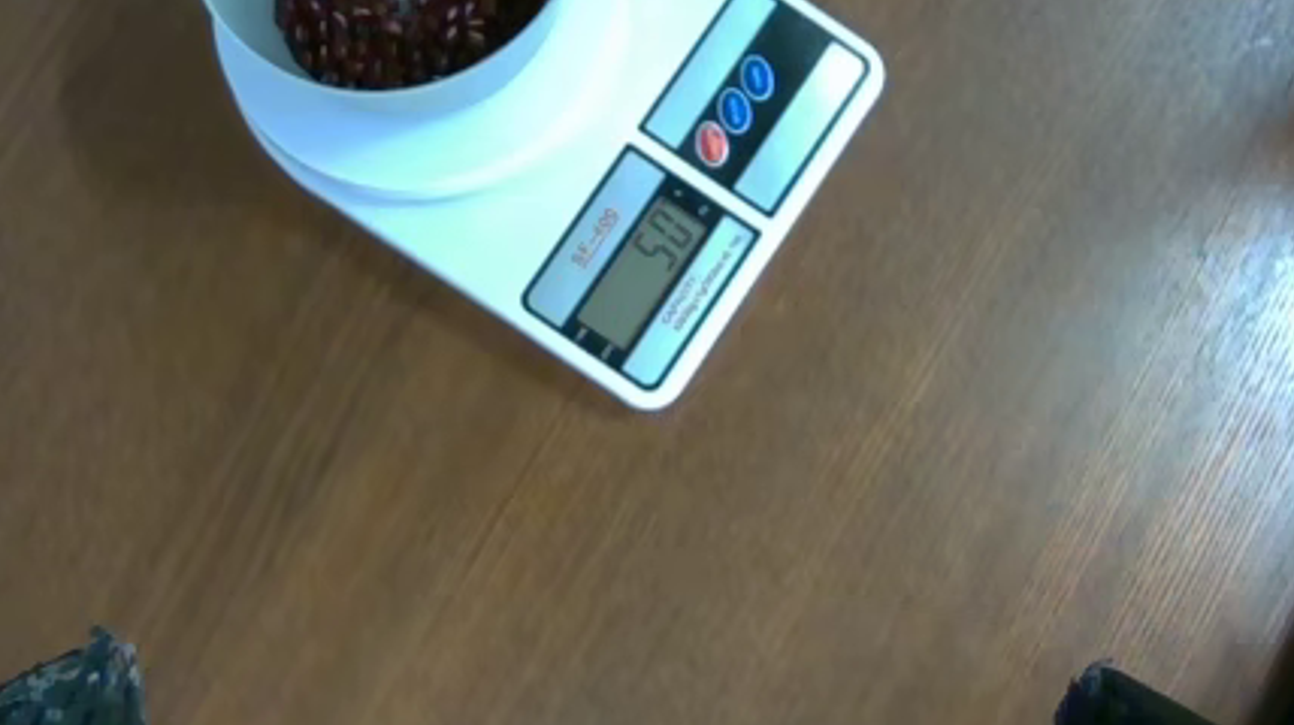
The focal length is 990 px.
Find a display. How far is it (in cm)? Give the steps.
Location: (666, 240)
Edges: (601, 334), (685, 211)
Apparent size = √((685 − 601)² + (334 − 211)²) = 149 px
Real size ≈ 5.1 cm
Distance = focal length × real size / apparent size = 990 × 5.1 / 149 = 33.9 cm
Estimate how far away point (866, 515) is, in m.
0.338
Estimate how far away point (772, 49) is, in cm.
34.5
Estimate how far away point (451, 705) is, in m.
0.335
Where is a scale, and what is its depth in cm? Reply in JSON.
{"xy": [621, 179], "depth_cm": 33.8}
